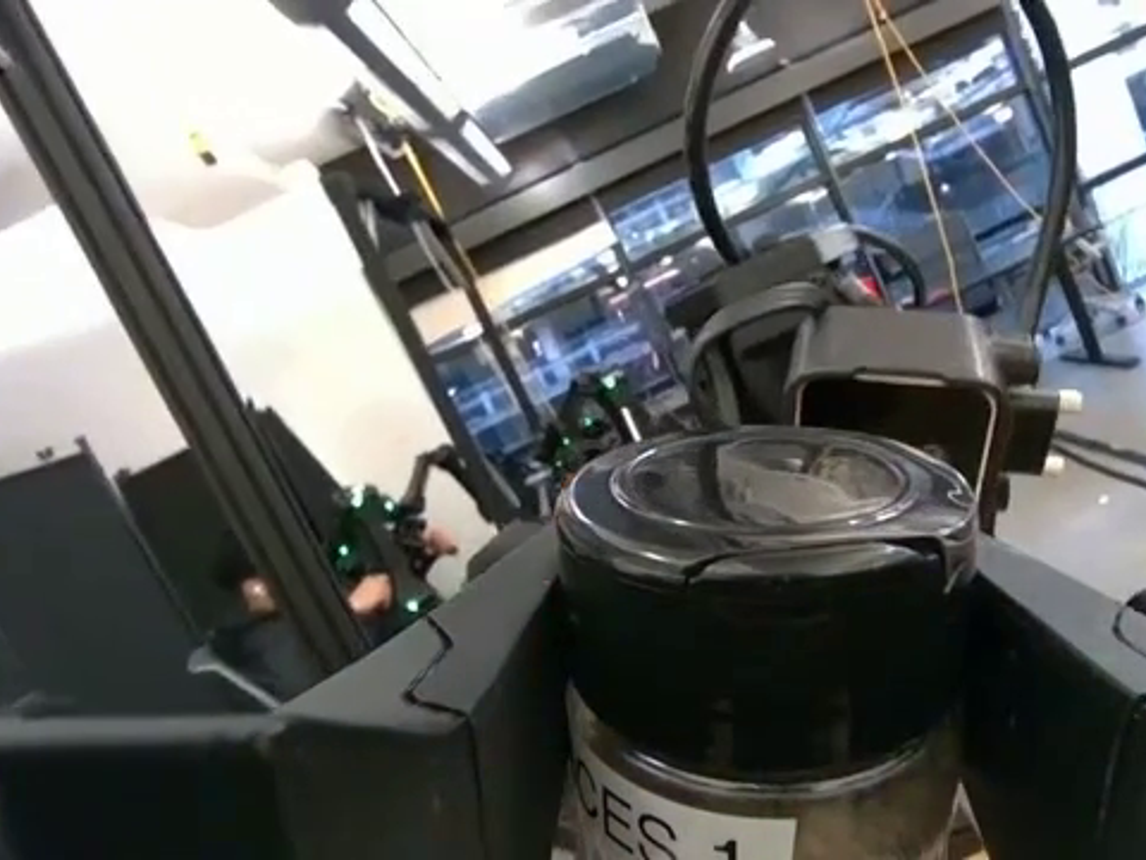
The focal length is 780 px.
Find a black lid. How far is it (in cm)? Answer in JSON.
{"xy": [772, 541], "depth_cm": 7.5}
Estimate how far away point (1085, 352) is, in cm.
471.6
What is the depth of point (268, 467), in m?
0.547
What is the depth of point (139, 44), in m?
2.702
